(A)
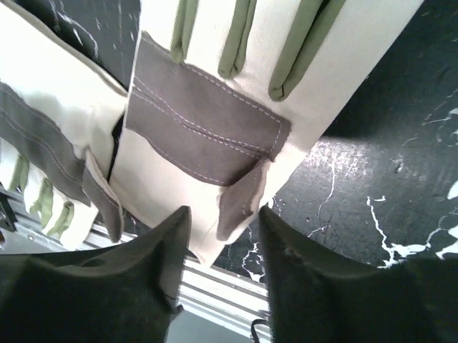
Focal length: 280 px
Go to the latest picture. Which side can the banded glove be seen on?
Left
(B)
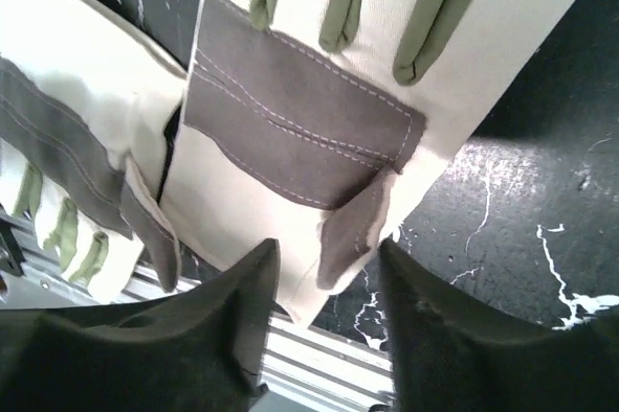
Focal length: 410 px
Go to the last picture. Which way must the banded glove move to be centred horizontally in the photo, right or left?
Right
